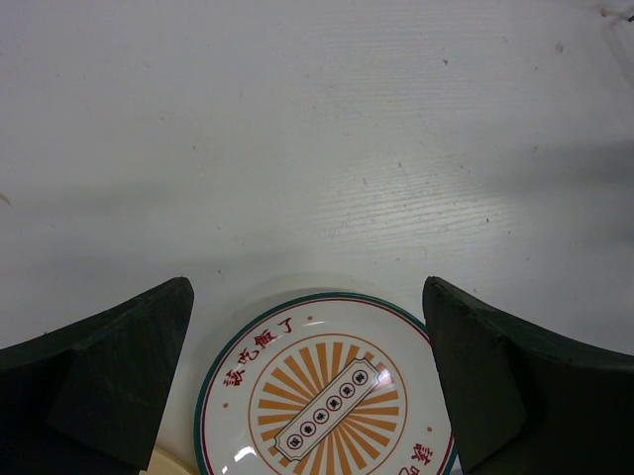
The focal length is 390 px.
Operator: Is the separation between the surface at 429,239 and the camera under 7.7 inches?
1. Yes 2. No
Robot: 2
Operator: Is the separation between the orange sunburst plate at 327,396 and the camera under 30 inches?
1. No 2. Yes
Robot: 2
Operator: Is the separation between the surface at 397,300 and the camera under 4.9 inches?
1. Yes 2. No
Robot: 2
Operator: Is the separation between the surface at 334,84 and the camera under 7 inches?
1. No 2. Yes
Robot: 1
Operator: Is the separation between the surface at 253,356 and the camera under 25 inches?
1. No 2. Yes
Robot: 2
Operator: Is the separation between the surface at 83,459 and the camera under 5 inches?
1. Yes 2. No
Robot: 1
